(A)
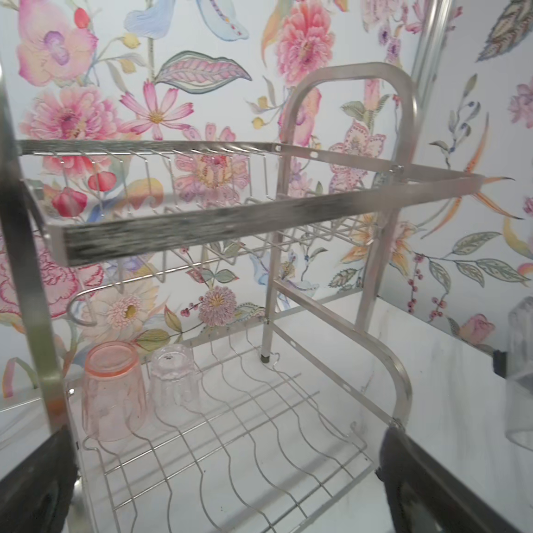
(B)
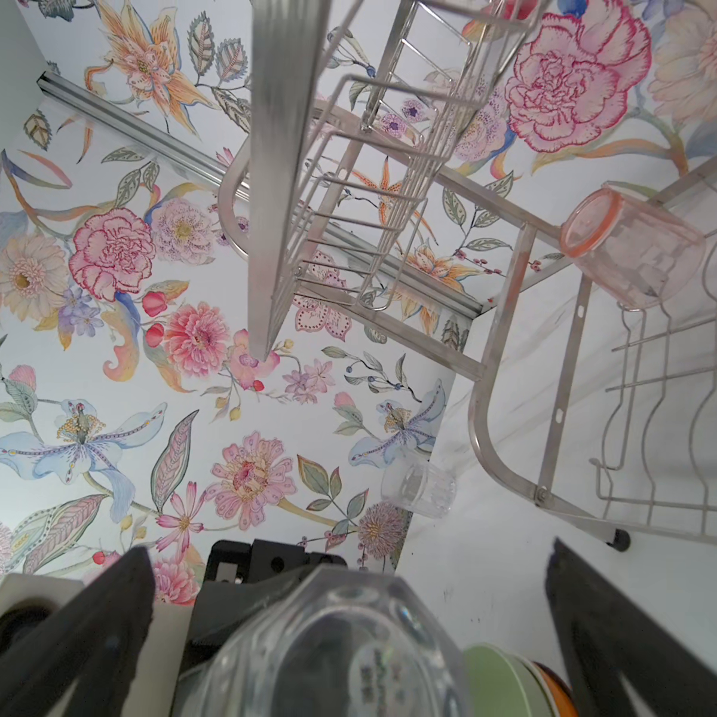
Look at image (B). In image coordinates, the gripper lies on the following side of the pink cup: left.
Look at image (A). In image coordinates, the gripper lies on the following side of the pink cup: right.
